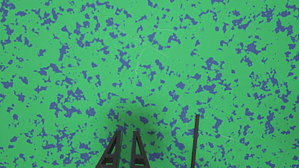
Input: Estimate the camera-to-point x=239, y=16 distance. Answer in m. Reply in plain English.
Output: I'd say 0.141 m.
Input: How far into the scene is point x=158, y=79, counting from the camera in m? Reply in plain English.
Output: Looks like 0.145 m.
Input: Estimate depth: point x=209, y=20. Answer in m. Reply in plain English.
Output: Point x=209, y=20 sits about 0.140 m away.
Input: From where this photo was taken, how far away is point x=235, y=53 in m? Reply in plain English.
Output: About 0.145 m.
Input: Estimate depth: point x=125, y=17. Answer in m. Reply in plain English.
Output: Somewhere near 0.136 m.
